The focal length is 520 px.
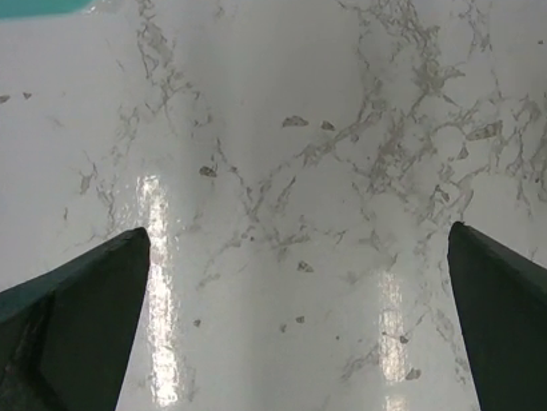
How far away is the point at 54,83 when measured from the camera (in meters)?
0.31

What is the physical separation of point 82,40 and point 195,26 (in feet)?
0.22

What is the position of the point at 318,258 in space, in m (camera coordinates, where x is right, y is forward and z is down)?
(0.029, 0.335, 0.033)

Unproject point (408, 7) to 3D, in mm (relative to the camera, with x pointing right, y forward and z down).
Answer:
(87, 323, -127)

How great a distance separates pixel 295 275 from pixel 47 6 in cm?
21.9

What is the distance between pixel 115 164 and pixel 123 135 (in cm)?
1.8

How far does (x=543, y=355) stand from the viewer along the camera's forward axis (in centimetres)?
9.1

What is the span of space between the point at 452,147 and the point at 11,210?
0.28 meters

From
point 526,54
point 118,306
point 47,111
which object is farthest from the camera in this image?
point 526,54

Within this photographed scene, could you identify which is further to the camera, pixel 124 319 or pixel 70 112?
pixel 70 112

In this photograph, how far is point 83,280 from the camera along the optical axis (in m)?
0.11

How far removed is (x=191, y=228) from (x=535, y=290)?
25.1 centimetres

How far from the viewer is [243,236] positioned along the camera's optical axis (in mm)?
329

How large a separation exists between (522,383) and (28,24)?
31.3 cm

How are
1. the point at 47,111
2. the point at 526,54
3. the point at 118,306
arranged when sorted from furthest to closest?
1. the point at 526,54
2. the point at 47,111
3. the point at 118,306

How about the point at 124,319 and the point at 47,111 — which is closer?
the point at 124,319

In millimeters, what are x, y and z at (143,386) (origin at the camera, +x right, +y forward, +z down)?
(-80, 334, 111)

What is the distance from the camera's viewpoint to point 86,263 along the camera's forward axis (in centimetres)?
11.7

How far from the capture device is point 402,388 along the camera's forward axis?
1.146 ft

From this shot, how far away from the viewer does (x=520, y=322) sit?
0.326 ft

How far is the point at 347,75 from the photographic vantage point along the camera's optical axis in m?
0.32

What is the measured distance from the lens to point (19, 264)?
1.049 feet
